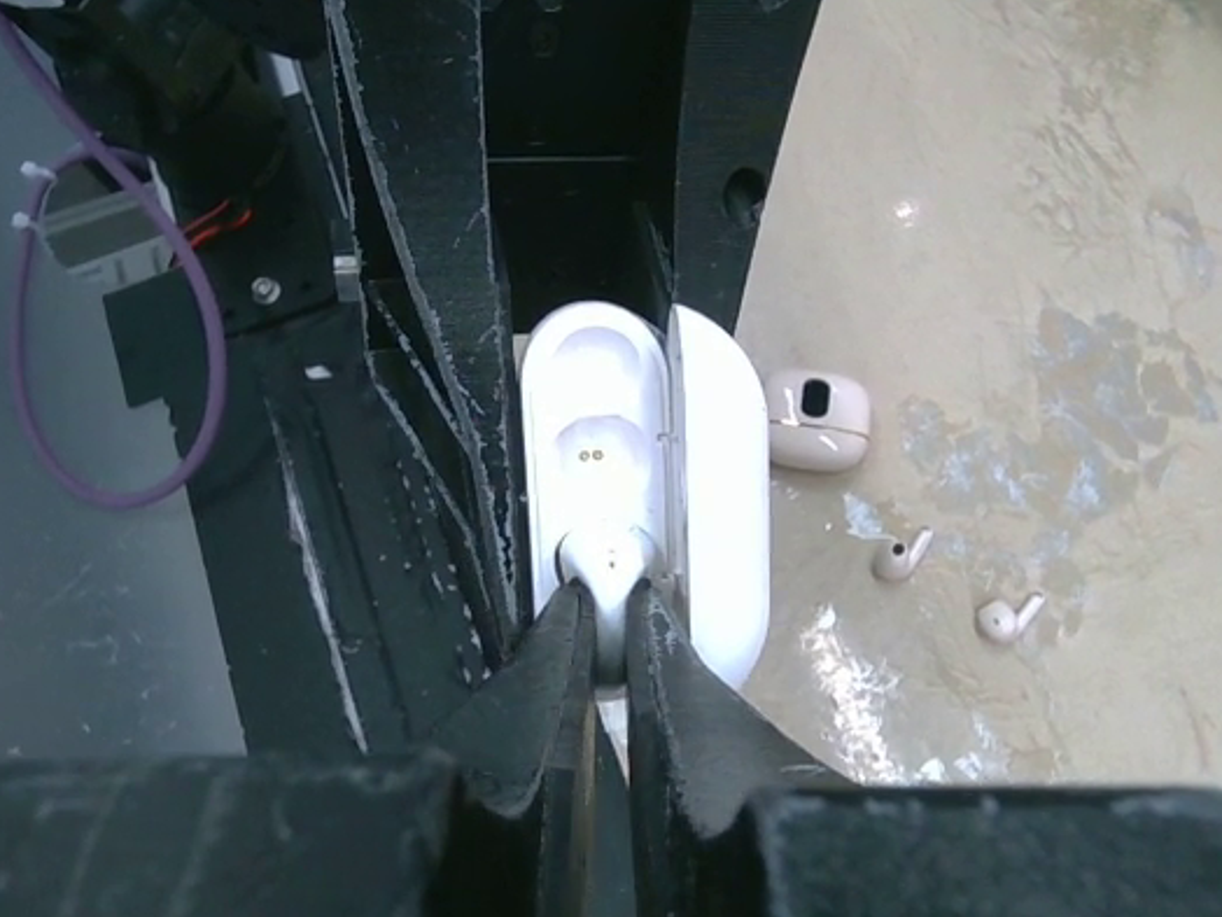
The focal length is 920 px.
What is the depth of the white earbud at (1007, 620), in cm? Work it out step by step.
Physical size ≈ 2.7 cm
Endpoints: (978, 626), (1036, 615)
Apparent size = √((1036 − 978)² + (626 − 615)²) = 59 px
Depth = focal length × physical size ÷ apparent size = 920 × 2.7 ÷ 59 = 42.1 cm
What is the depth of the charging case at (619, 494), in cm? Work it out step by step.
Physical size ≈ 3.9 cm
Endpoints: (528, 494), (768, 494)
Apparent size = 768 − 528 = 240 px
Depth = focal length × physical size ÷ apparent size = 920 × 3.9 ÷ 240 = 14.9 cm
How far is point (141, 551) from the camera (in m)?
0.424
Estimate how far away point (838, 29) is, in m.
0.487
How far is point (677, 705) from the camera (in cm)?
9.2
